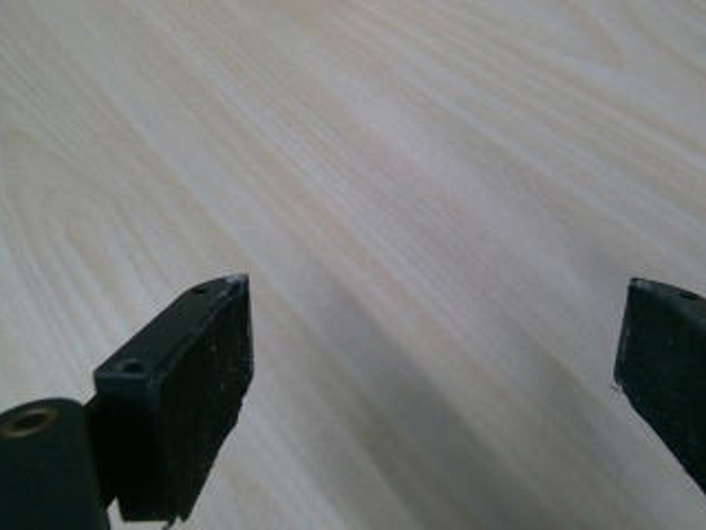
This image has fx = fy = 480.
What's the z-distance of the surface at column 71, row 241 from the camera, in centimeters? Just the number. -> 16.7
Who's closer to the camera, the surface at column 572, row 414 or the surface at column 667, row 385? -> surface at column 667, row 385
which one closer to camera, the surface at column 559, row 283 or the surface at column 148, row 290? -> surface at column 559, row 283
does the camera sit more than 20 cm from the surface at column 660, row 425 -> no
is the surface at column 473, row 347 further away than 6 cm from cam -> yes
